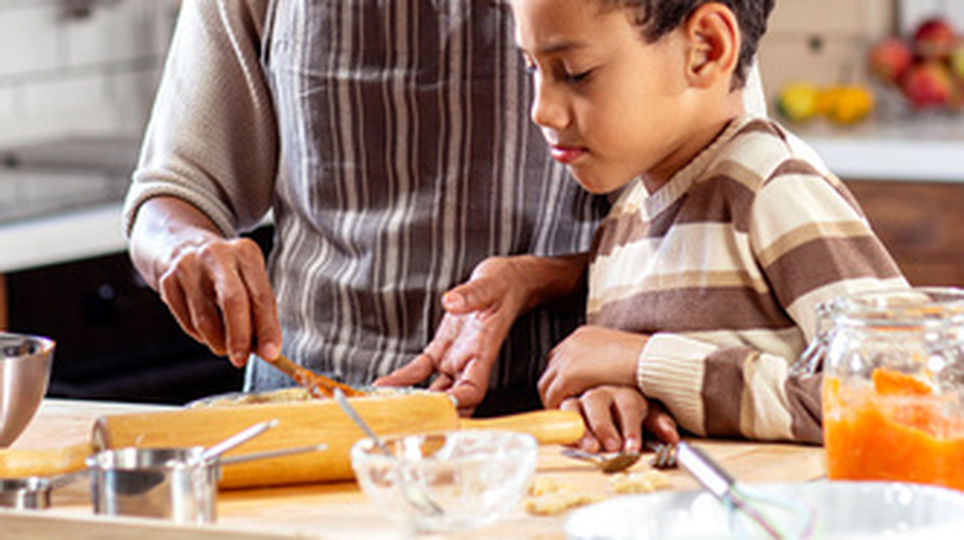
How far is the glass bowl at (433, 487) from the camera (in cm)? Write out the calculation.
Edges: (355, 478), (537, 463)
True size ≈ 12.1 cm
Apparent size = sqrt((537 - 355)^2 + (478 - 463)^2) = 183 px
Focal length ≈ 2910 px
Depth = focal length * true size / apparent size = 2910 * 12.1 / 183 = 192.4 cm
